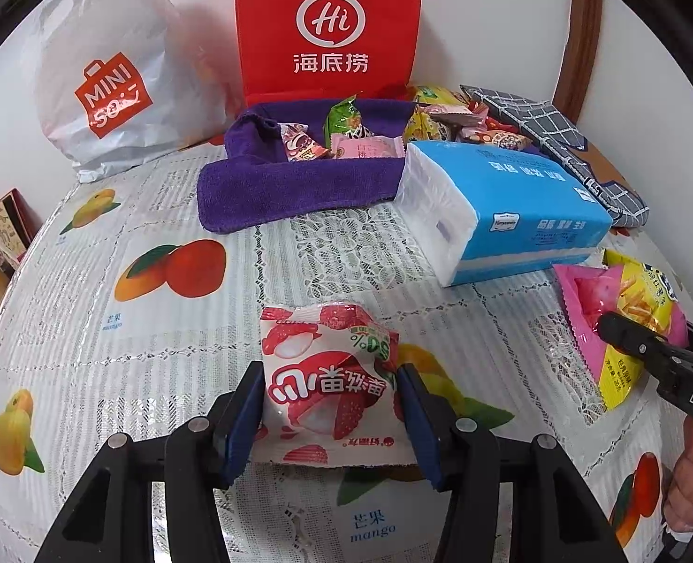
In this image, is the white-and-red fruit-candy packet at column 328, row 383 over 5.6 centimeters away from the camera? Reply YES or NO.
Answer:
YES
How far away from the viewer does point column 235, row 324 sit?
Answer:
Point column 235, row 324 sits about 13.9 centimeters away.
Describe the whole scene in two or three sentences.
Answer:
A table with a white, fruit-printed cloth holds a strawberry-patterned packet between two dark gripper fingers. Behind it are a purple towel with small snack packets, a blue and white tissue pack, and a patterned dark cloth. A white plastic bag and a red bag stand at the back, and another gripper on the right is near a pink and yellow packet.
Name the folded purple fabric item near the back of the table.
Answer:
A purple towel
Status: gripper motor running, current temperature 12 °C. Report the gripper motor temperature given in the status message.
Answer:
12 °C
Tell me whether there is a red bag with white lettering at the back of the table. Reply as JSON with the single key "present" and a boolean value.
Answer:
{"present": true}
